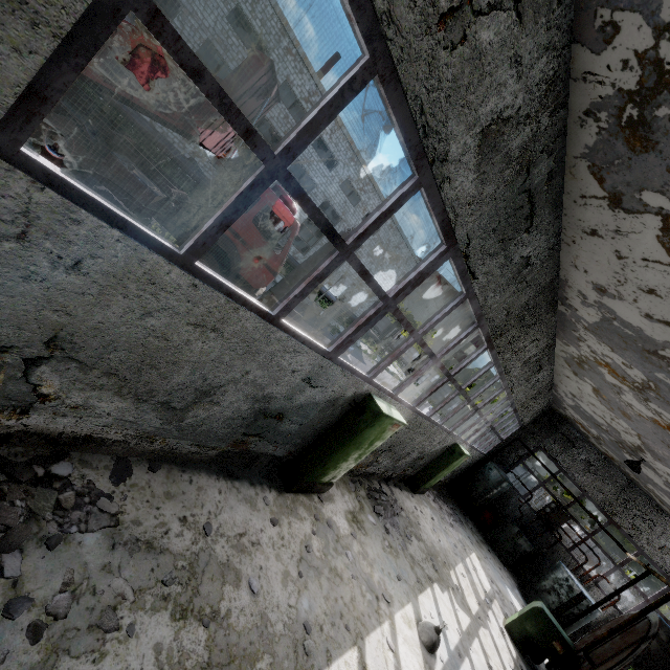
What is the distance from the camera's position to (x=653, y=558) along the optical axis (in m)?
14.0

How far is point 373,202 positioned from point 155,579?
33.6 meters

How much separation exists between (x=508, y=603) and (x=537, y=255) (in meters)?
13.1

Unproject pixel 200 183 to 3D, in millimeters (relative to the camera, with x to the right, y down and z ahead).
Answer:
(-8176, -9194, 20359)

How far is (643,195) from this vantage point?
4.02m

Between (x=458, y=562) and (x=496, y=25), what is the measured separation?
1343 centimetres

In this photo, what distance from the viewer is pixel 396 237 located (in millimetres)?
37406

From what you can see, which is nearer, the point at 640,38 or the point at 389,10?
the point at 389,10

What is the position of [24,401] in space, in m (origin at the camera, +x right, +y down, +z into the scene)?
(-2.92, 0.63, 3.16)

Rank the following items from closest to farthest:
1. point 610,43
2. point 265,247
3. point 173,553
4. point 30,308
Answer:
point 30,308 → point 610,43 → point 173,553 → point 265,247

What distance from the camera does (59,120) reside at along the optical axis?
8195 mm

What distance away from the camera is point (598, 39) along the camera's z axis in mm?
3184

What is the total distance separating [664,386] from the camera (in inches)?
271

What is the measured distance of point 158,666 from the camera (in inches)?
122

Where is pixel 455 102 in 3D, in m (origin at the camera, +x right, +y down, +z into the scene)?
(1.16, -2.24, 3.22)

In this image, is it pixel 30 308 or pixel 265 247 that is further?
pixel 265 247

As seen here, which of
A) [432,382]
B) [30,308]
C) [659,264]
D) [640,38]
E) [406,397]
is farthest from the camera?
[432,382]

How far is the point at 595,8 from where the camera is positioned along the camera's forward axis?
119 inches

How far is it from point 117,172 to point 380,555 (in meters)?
11.2

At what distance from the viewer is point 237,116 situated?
2494mm

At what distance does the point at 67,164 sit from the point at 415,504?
14.6 metres

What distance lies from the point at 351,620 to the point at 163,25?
7.44 meters

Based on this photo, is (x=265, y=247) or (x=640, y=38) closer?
(x=640, y=38)
